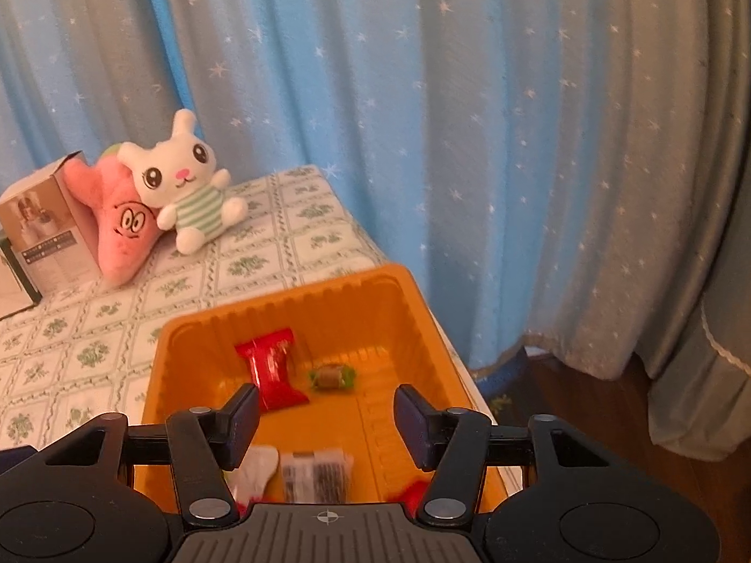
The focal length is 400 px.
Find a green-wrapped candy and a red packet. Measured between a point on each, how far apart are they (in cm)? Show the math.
Green-wrapped candy: at (331, 378), depth ~ 32.4 cm
Red packet: at (271, 368), depth ~ 31.7 cm
Difference across the image ~ 4.9 cm
Depth difference = 32.4 - 31.7 = 0.7 cm
Straight-line distance = sqrt(difference across the image**2 + depth difference**2) = sqrt(4.9**2 + 0.7**2) = 4.9 cm
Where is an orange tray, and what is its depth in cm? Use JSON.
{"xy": [414, 296], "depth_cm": 30.2}
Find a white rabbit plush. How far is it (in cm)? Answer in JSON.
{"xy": [182, 183], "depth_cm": 50.3}
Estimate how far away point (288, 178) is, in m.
0.69
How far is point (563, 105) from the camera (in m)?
0.66
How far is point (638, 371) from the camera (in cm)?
101.2
